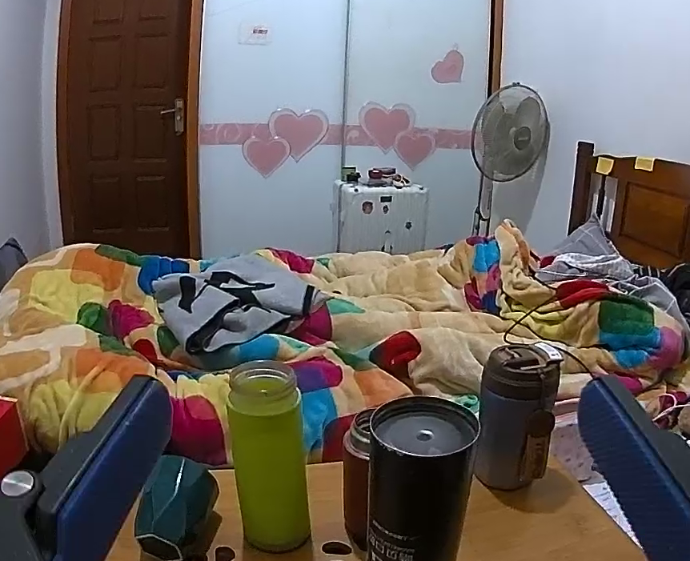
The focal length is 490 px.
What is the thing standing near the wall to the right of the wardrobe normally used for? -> It is a fan, used to blow air and cool people down.
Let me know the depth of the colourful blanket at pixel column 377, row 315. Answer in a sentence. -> The colourful blanket at pixel column 377, row 315 lies at roughly 1.022 m from the camera.
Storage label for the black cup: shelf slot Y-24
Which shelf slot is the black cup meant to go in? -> Slot Y-24
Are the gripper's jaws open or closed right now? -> Open
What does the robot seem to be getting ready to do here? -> Handle cups and bottles
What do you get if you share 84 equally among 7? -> Sharing 84 equally among 7 gives 12 each.
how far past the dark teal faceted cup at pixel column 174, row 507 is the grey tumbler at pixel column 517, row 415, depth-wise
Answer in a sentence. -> The offset in depth of the grey tumbler at pixel column 517, row 415 relative to the dark teal faceted cup at pixel column 174, row 507 is 0.072 m.
